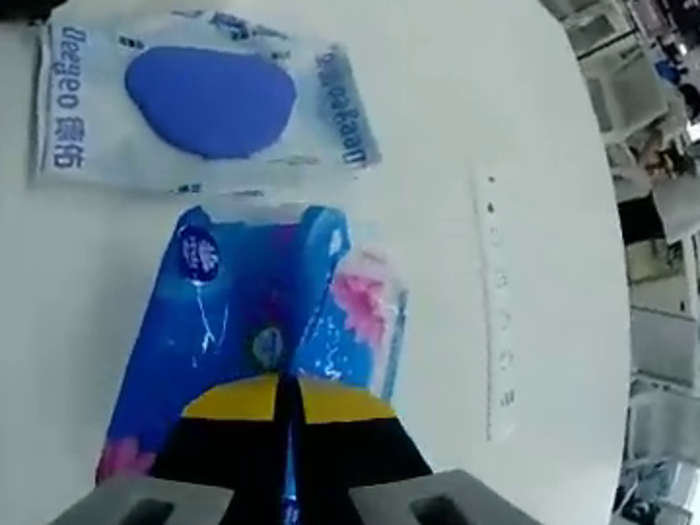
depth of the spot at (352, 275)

14.2 cm

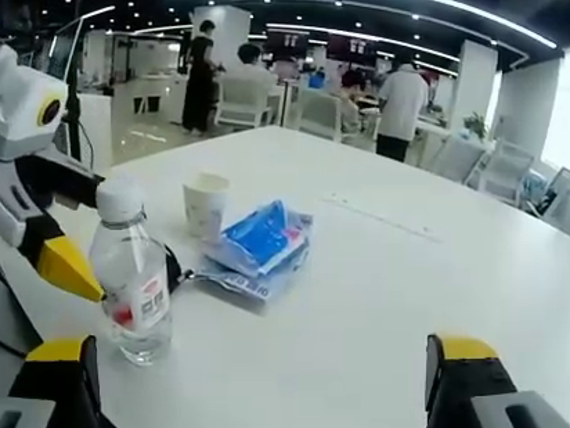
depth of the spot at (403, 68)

231.3 cm

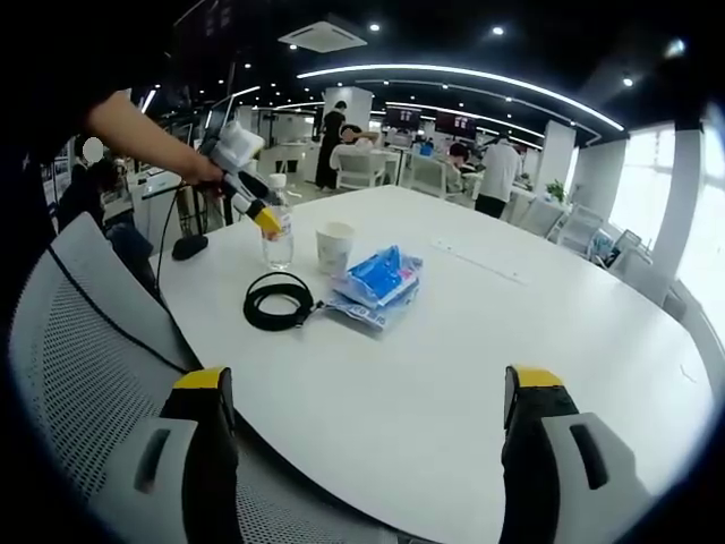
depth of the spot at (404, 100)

485.7 cm

